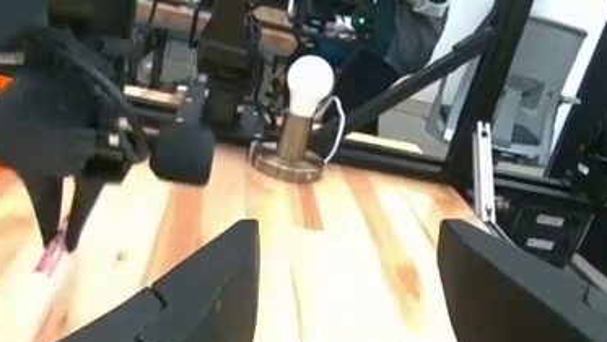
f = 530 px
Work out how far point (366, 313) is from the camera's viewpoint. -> Approximately 0.447 metres.
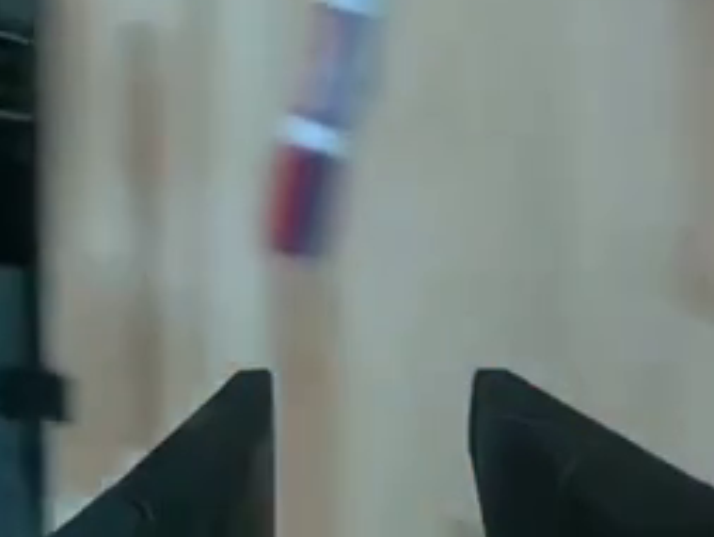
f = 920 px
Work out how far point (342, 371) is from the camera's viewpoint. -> Approximately 0.387 metres.
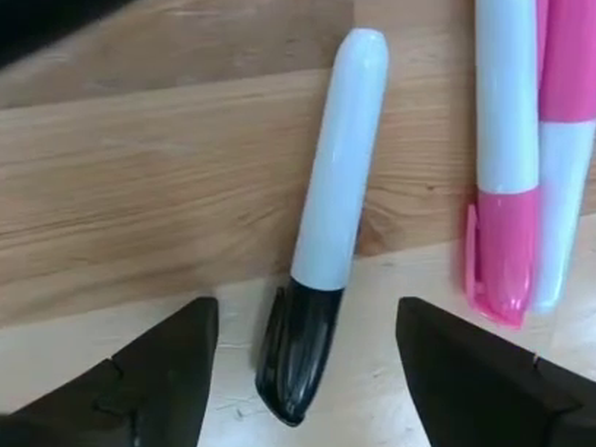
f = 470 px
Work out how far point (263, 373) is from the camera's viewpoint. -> Approximately 0.103 metres.
